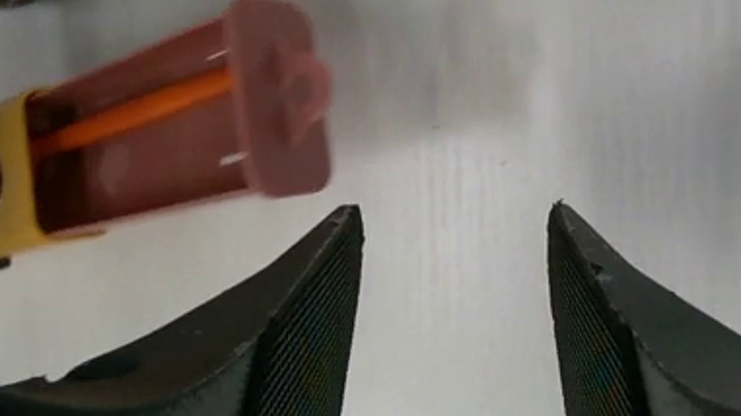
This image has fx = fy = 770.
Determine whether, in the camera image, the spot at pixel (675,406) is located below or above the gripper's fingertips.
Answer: below
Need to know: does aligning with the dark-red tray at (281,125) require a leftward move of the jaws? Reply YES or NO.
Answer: YES
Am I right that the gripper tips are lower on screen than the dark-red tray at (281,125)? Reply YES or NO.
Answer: YES
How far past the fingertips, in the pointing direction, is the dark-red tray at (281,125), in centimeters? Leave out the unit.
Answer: 3.5
